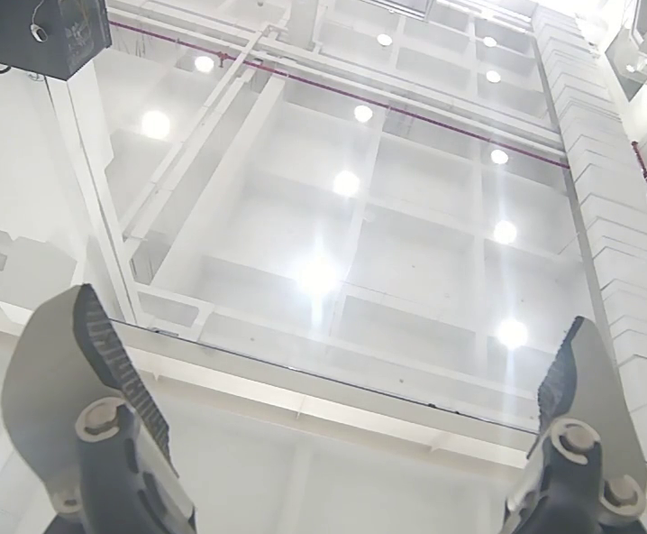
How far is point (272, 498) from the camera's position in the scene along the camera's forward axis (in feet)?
8.62

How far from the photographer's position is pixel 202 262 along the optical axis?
3.34 m

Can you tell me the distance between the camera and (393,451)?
9.035 feet

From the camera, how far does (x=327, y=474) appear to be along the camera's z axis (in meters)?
2.78

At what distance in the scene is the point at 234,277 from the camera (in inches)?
132.14

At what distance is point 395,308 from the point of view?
3329 mm

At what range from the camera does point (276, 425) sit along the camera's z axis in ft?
9.17

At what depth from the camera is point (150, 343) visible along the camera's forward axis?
269.8cm
